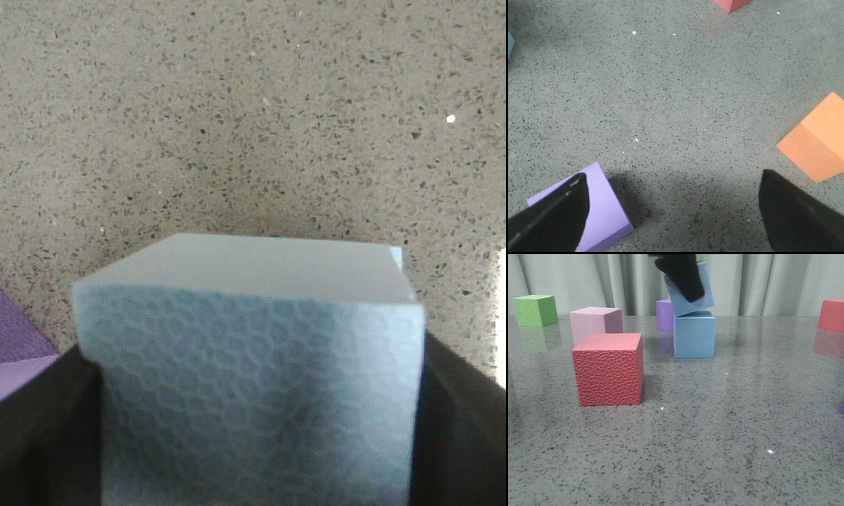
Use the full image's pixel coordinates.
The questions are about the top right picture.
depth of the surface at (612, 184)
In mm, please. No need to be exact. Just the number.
276
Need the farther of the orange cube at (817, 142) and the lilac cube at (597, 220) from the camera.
orange cube
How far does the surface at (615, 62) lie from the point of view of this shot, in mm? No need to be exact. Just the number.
349
